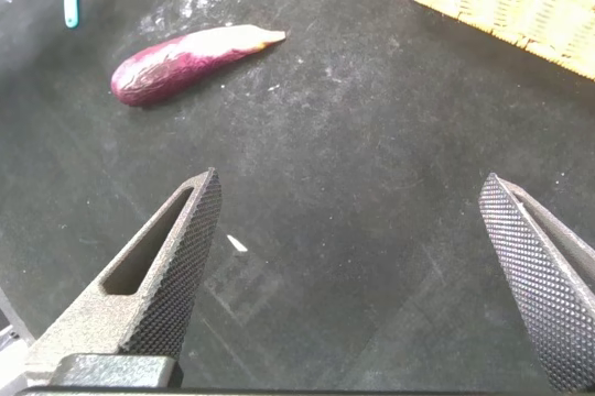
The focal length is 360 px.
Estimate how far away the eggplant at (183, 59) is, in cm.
34.4
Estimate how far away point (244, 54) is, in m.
0.34
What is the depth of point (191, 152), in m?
0.34
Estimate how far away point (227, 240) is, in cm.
30.4
